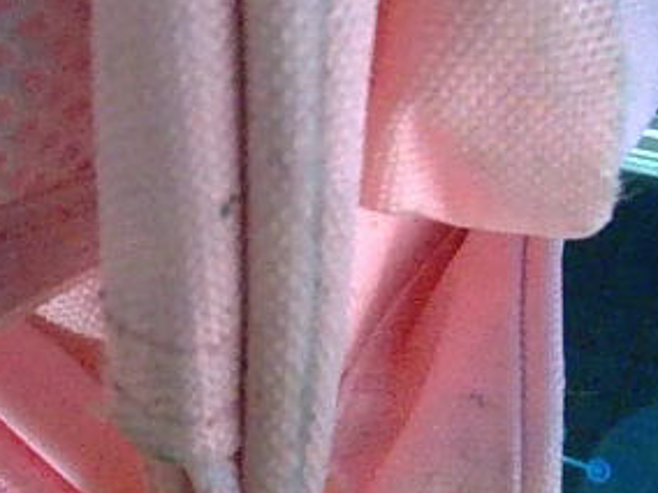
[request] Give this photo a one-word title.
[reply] Fabric
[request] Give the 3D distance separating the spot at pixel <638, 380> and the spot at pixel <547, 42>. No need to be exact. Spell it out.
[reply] twenty-eight inches
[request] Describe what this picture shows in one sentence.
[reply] A blurry close-up shows pink woven fabric with pale, strap-like strips hanging in front of it and a dark background at the right.
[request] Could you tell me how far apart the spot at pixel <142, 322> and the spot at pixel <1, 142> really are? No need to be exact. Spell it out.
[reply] one inch
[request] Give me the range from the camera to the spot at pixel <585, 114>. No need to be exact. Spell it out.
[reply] three inches
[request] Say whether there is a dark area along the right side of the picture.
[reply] Yes, there is.
